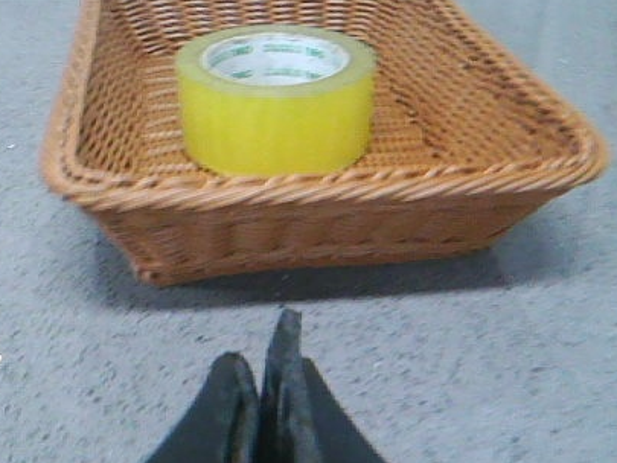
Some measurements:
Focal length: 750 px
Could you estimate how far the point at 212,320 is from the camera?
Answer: 320 mm
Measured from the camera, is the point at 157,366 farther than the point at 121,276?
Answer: No
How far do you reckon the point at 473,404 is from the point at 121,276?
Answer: 167 mm
